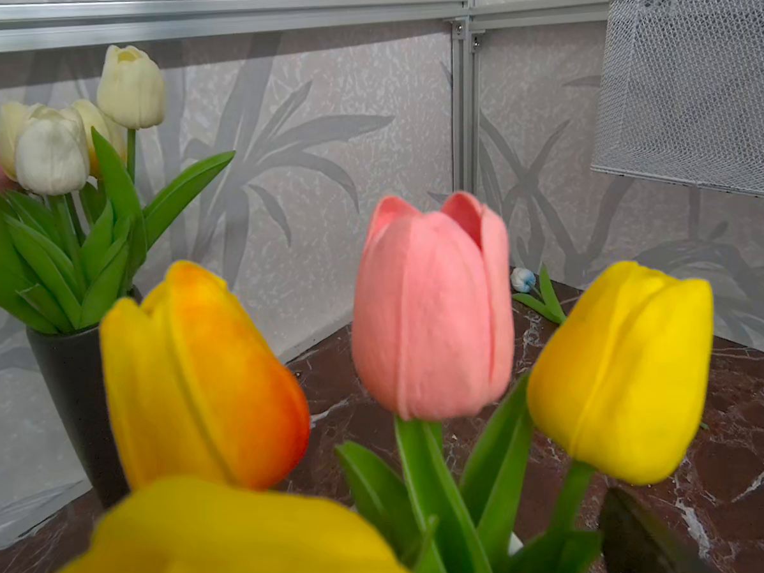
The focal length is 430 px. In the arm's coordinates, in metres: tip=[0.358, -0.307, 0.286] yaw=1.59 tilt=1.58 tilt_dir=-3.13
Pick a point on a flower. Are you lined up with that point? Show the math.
Flower: pixel (432, 335)
Where the gripper would land if it went straight down: (395, 516)
Gap right in the image ≈ 0.010 m
Gap up in the image ≈ 0.005 m
Image right, in the arm's axes = (cos(yaw), sin(yaw)) = (cos(1.59), sin(1.59)) = (-0.019, 1.000)
Image up, in the arm's axes = (-sin(yaw), cos(yaw)) = (-1.000, -0.019)
Move = gap right × image right + gap up × image up = 0.010 × (-0.019, 1.000) + 0.005 × (-1.000, -0.019) = (-0.005, 0.010) m
Target = tip + move = (0.358, -0.307) + (-0.005, 0.010) = (0.353, -0.297) m
Length of the move = √((-0.005)² + 0.010²) = 0.011 m
Lined up (within 0.02 m)? 0.011 < 0.02, so yes
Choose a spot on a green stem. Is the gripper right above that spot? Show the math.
Green stem: pixel (581, 470)
Where the gripper would land if it went straight down: (395, 516)
Gap right in the image ≈ 0.044 m
Gap up in the image ≈ 0.008 m
Image right, in the arm's axes = (cos(yaw), sin(yaw)) = (cos(1.59), sin(1.59)) = (-0.019, 1.000)
Image up, in the arm's axes = (-sin(yaw), cos(yaw)) = (-1.000, -0.019)
Move = gap right × image right + gap up × image up = 0.044 × (-0.019, 1.000) + 0.008 × (-1.000, -0.019) = (-0.009, 0.044) m
Target = tip + move = (0.358, -0.307) + (-0.009, 0.044) = (0.349, -0.263) m
Length of the move = √((-0.009)² + 0.044²) = 0.045 m
Lined up (within 0.02 m)? 0.045 ≥ 0.02, so no
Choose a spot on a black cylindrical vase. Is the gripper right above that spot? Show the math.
Black cylindrical vase: pixel (66, 353)
Where the gripper would land if it went straight down: (395, 516)
Gap right in the image ≈ -0.221 m
Gap up in the image ≈ 0.171 m
Image right, in the arm's axes = (cos(yaw), sin(yaw)) = (cos(1.59), sin(1.59)) = (-0.019, 1.000)
Image up, in the arm's axes = (-sin(yaw), cos(yaw)) = (-1.000, -0.019)
Move = gap right × image right + gap up × image up = -0.221 × (-0.019, 1.000) + 0.171 × (-1.000, -0.019) = (-0.167, -0.224) m
Target = tip + move = (0.358, -0.307) + (-0.167, -0.224) = (0.191, -0.531) m
Length of the move = √((-0.167)² + (-0.224)²) = 0.279 m
Lined up (within 0.02 m)? 0.279 ≥ 0.02, so no
